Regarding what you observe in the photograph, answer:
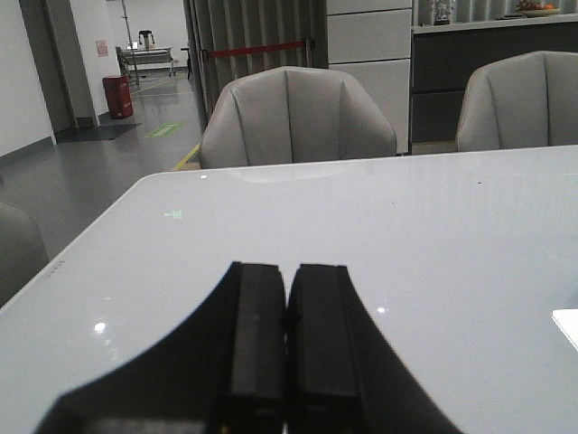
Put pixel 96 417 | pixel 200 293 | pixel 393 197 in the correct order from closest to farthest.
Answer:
1. pixel 96 417
2. pixel 200 293
3. pixel 393 197

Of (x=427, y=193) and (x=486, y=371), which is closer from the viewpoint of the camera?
(x=486, y=371)

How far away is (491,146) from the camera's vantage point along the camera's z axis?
102.3cm

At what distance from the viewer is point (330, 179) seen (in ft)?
2.66

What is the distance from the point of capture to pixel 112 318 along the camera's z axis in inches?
17.90

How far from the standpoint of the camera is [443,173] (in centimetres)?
79.4

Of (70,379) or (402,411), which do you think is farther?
(70,379)

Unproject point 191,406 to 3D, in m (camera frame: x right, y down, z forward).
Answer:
(-0.014, 0.030, 0.064)

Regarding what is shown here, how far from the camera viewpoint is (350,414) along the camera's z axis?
0.07 metres

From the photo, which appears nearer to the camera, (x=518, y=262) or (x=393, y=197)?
(x=518, y=262)

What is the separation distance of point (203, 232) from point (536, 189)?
1.678 ft

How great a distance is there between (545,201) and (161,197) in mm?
615

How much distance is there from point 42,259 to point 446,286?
0.64 m

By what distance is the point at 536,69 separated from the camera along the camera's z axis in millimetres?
1067

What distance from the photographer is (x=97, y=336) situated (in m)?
0.43

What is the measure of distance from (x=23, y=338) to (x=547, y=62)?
1174mm

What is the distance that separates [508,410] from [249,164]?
3.006ft

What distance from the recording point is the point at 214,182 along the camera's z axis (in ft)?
2.79

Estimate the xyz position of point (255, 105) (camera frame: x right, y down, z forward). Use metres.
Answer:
(-0.091, -0.240, 1.161)

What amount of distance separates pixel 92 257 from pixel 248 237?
0.21 meters

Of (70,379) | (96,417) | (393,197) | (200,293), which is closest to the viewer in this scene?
(96,417)

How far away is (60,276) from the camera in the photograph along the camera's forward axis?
549 millimetres

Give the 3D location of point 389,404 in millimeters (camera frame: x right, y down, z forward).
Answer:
(15, 32, 69)
